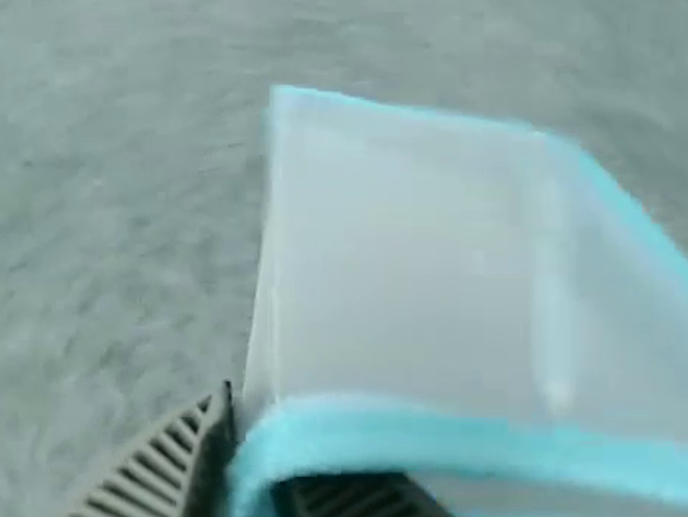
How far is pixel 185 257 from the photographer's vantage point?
22.9 cm

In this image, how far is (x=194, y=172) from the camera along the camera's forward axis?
0.822 ft

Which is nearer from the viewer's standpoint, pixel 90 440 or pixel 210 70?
pixel 90 440

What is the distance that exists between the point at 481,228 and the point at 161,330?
109 millimetres

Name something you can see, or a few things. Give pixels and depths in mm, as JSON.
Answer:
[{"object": "pouch", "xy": [437, 282], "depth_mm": 208}]

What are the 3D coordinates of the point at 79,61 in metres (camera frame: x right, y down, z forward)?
(-0.111, -0.082, 0.284)

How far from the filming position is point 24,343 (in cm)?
21.0

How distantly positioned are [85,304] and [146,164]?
62mm

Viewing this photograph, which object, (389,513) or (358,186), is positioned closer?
(389,513)

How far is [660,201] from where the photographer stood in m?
0.245

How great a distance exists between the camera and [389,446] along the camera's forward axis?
10.3 centimetres

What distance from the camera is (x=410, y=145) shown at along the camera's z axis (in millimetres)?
240

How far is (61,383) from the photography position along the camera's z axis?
202 mm

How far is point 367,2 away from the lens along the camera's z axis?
0.310 m

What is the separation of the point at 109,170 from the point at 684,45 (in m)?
0.239

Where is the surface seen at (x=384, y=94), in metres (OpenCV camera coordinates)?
(0.016, -0.066, 0.276)

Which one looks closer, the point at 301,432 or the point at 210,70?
the point at 301,432

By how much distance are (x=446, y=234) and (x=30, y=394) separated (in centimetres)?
13.9
